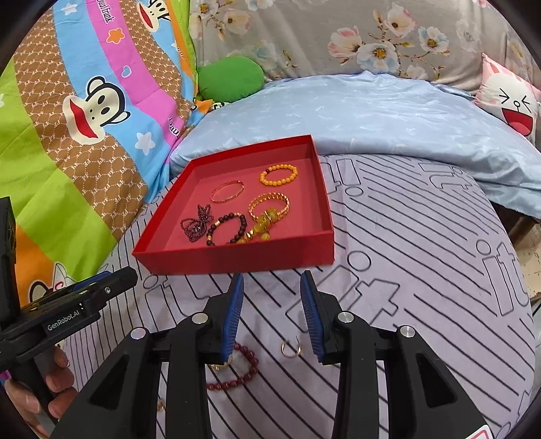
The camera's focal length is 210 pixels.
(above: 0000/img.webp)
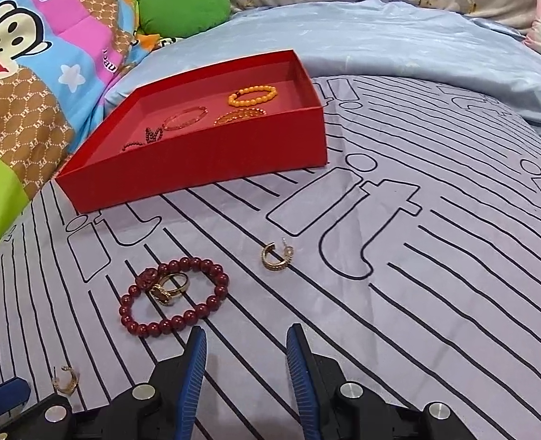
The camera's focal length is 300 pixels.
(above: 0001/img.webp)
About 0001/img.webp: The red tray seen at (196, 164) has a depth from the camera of 227 millimetres.
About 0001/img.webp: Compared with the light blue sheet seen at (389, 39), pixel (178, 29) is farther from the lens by 398 millimetres.
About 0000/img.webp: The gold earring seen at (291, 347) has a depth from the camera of 159 millimetres.
